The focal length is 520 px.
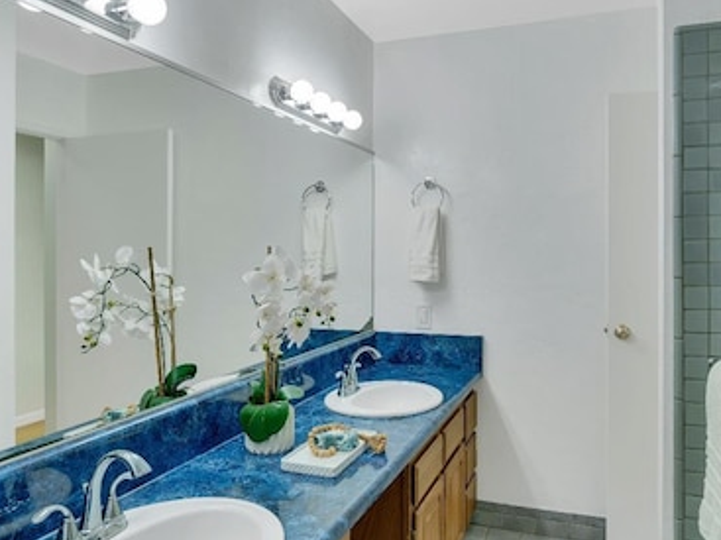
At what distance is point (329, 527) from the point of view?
1098 millimetres

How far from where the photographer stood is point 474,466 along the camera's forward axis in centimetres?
257

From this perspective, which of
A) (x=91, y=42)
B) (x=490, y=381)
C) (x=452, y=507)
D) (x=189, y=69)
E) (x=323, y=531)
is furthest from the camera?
(x=490, y=381)

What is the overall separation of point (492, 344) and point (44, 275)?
1.93 metres

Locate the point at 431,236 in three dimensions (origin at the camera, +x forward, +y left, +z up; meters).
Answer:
(2.55, -0.36, 0.17)

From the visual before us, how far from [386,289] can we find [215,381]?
4.16ft

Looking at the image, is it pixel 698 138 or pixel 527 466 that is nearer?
pixel 698 138

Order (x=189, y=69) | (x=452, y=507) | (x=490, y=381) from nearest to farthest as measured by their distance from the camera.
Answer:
(x=189, y=69) → (x=452, y=507) → (x=490, y=381)

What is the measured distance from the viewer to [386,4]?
2.37m

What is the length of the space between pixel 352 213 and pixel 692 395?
1684 millimetres

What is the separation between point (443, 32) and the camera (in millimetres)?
2615

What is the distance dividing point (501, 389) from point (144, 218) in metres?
1.81

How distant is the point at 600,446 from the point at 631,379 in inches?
15.2

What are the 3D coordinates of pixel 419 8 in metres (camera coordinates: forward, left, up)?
(2.39, -0.28, 1.21)

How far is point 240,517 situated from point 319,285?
0.71 metres

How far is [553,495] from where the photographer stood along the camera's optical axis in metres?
2.48

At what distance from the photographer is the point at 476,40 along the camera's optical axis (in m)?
2.56

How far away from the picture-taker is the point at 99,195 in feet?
4.62

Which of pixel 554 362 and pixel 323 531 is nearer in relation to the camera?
pixel 323 531

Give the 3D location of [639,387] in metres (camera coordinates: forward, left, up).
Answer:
(2.19, -1.22, -0.51)

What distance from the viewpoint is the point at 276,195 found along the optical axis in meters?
2.16

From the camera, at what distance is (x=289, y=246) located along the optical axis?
7.31 feet

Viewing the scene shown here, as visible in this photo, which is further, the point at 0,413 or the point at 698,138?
the point at 698,138
